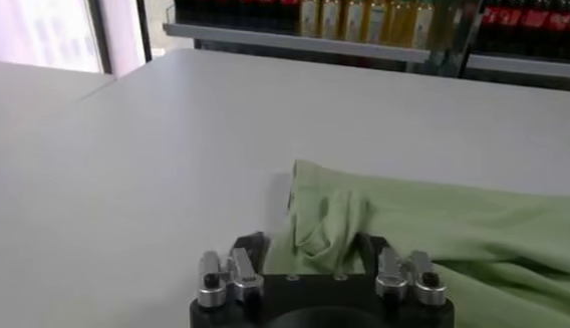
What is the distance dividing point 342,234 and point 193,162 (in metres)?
0.15

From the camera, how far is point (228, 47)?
51.37 inches

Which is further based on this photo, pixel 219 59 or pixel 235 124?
pixel 219 59

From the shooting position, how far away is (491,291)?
0.20 metres

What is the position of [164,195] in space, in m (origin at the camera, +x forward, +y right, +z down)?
(0.272, -0.099, 0.025)

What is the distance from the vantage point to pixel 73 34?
1.84m

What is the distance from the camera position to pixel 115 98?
0.42 metres

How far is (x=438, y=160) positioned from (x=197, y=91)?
1.050 feet

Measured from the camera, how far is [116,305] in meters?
0.19

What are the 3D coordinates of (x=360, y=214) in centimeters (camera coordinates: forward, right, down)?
(25.8, 5.9, 3.9)

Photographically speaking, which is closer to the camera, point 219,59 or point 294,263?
point 294,263

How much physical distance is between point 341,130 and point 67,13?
201.2 centimetres

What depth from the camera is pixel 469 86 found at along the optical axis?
0.56 m

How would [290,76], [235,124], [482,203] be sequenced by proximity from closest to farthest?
1. [482,203]
2. [235,124]
3. [290,76]

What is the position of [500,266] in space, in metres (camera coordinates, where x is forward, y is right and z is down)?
(0.221, 0.147, 0.069)

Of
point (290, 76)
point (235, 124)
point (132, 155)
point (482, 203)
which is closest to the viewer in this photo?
point (482, 203)

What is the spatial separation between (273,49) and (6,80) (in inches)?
37.53

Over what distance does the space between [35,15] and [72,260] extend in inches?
86.17

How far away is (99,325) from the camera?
17.7 centimetres

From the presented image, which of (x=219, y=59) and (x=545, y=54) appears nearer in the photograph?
(x=219, y=59)

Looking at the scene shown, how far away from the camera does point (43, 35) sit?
73.33 inches

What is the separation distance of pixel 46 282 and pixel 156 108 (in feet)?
0.82

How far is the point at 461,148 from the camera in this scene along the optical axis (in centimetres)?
37.5
